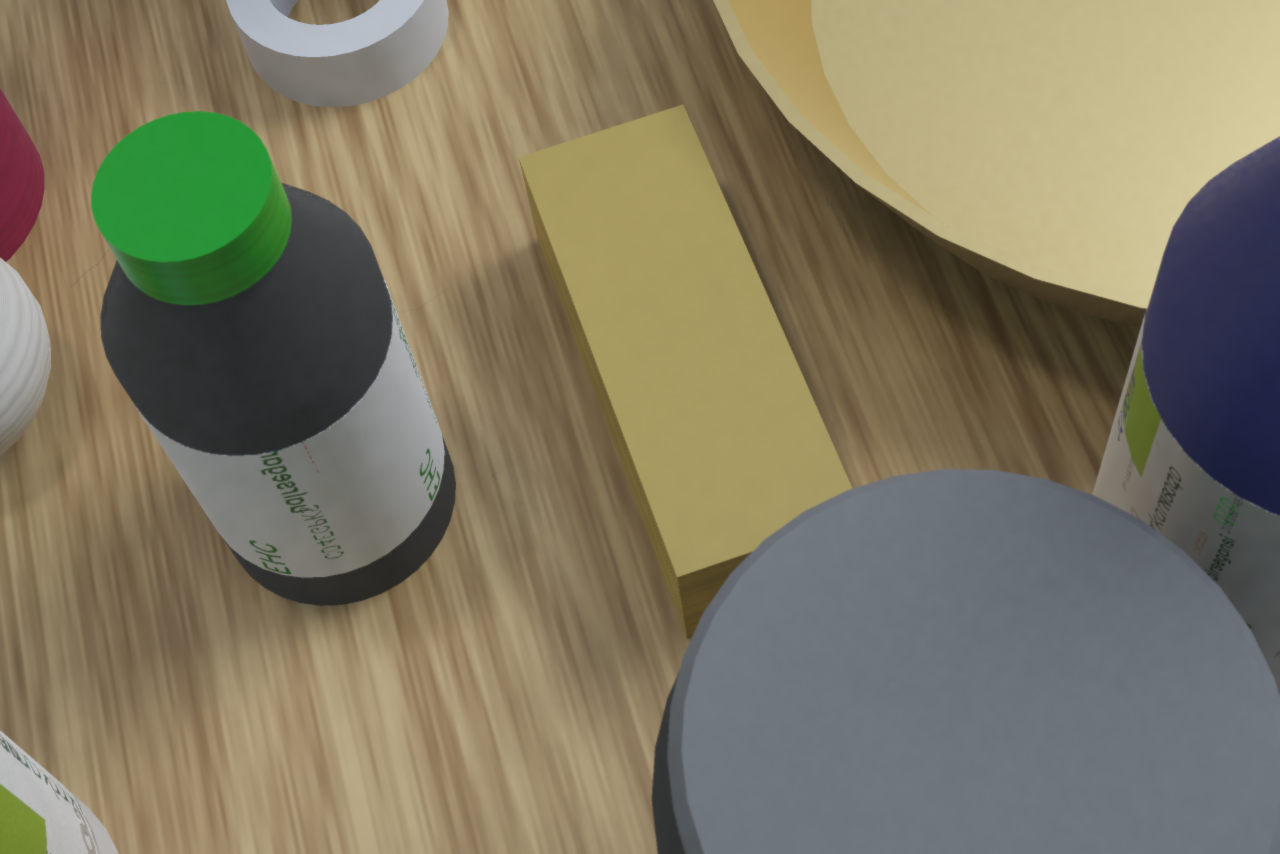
<question>Does the gap between the lens and the block at column 680, row 348 exceed 20 centimeters?</question>
<answer>Yep</answer>
<question>Estimate the distance between the camera and the bottle at column 269, row 362. Give it in cm. Number only.</question>
<answer>32.0</answer>
<question>Please tell me the depth of the spot at pixel column 1061, row 305 as seen from the camera. Give it in cm. Number only.</question>
<answer>41.0</answer>
<question>Tell me which of the spot at pixel column 1077, row 144 and the spot at pixel column 44, row 841 sits nearer to the lens.</question>
<answer>spot at pixel column 44, row 841</answer>
<question>Give me the range from the camera to the spot at pixel column 435, row 390. Give it in cm. Number only.</question>
<answer>41.8</answer>
<question>Determine whether the spot at pixel column 477, row 160 is positioned at a distance of less than 81 centimeters from the camera.</question>
<answer>Yep</answer>
<question>how far is the bottle at column 269, row 362 from the block at column 680, row 348 in real life
Give it in cm. Number only.</question>
<answer>9.4</answer>
<question>Tell me how far into the scene the spot at pixel column 812, row 563 sits, measured from the camera. Give it in cm. Number only.</question>
<answer>25.6</answer>
